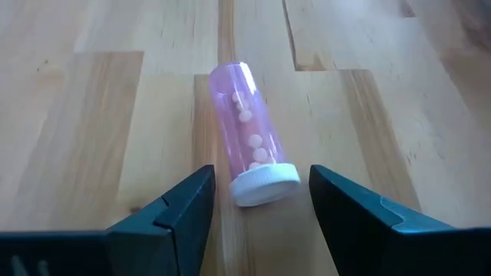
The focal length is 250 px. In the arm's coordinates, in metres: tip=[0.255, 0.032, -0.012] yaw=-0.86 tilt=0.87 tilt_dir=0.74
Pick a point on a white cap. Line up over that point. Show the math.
White cap: at (265, 182)
Where the gripper would land: (269, 181)
Offset right in the image ≈ -0.002 m
Offset up in the image ≈ -0.006 m
Image right, in the arm's axes = (cos(yaw), sin(yaw)) = (cos(-0.86), sin(-0.86)) = (0.652, -0.758)
Image up, in the arm's axes = (-sin(yaw), cos(yaw)) = (0.758, 0.652)
Move = offset right × image right + offset up × image up = -0.002 × (0.652, -0.758) + (-0.006) × (0.758, 0.652) = (-0.006, -0.002) m
Goal = tip + move = (0.255, 0.032) + (-0.006, -0.002) = (0.249, 0.030) m
Length of the move = √((-0.006)² + (-0.002)²) = 0.006 m
Lined up before moving (within 0.02 m)? 0.006 < 0.02, so yes
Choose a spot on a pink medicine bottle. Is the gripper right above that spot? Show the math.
Pink medicine bottle: at (245, 115)
Where the gripper would land: (269, 181)
Offset right in the image ≈ -0.009 m
Offset up in the image ≈ 0.029 m
Image right, in the arm's axes = (cos(yaw), sin(yaw)) = (cos(-0.86), sin(-0.86)) = (0.652, -0.758)
Image up, in the arm's axes = (-sin(yaw), cos(yaw)) = (0.758, 0.652)
Move = offset right × image right + offset up × image up = -0.009 × (0.652, -0.758) + 0.029 × (0.758, 0.652) = (0.016, 0.026) m
Goal = tip + move = (0.255, 0.032) + (0.016, 0.026) = (0.271, 0.058) m
Length of the move = √(0.016² + 0.026²) = 0.031 m
Lined up (within 0.02 m)? 0.031 ≥ 0.02, so no
